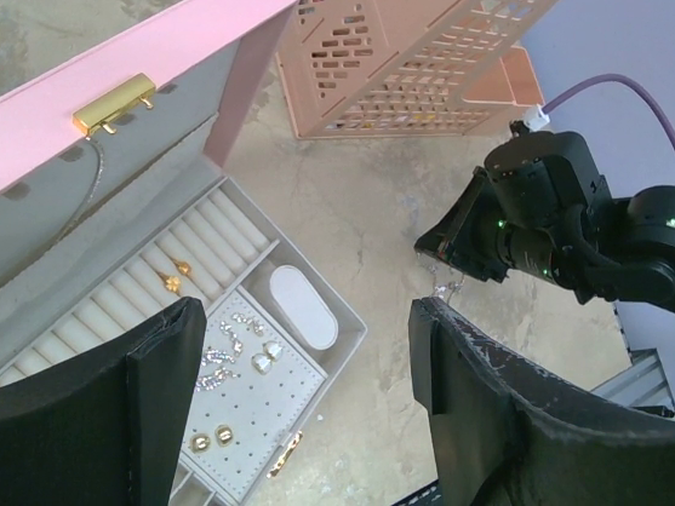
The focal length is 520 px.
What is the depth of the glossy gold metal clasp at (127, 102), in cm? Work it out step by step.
Actual span ≈ 3.1 cm
Endpoints: (81, 131), (154, 86)
Apparent span = √((154 - 81)² + (131 - 86)²) = 86 px
Depth = focal length · actual span / apparent span = 520 · 3.1 / 86 = 18.7 cm
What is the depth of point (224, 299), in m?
0.370
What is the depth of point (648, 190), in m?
0.372
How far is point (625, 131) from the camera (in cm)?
77.7
